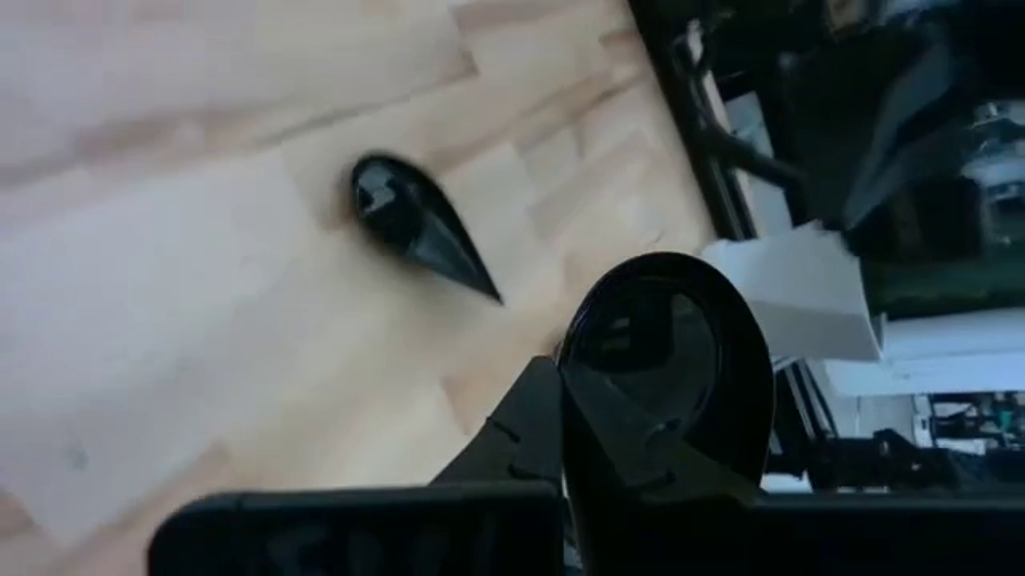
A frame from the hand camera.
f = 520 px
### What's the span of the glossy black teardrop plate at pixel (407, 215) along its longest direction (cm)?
7.4 centimetres

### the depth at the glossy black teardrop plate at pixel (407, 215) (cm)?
24.9 centimetres

